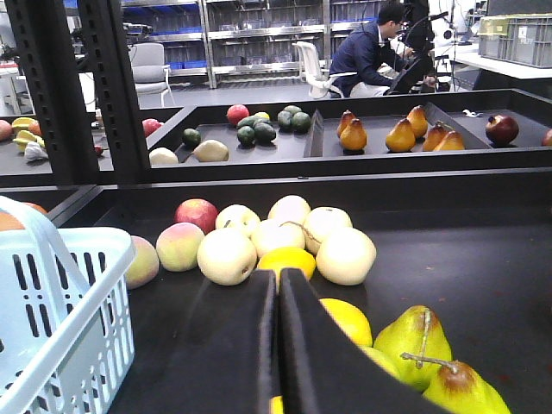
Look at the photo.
What's the grasp width for the pale round fruit near (346,256) (cm)? Round it. Just the number.
=> 7
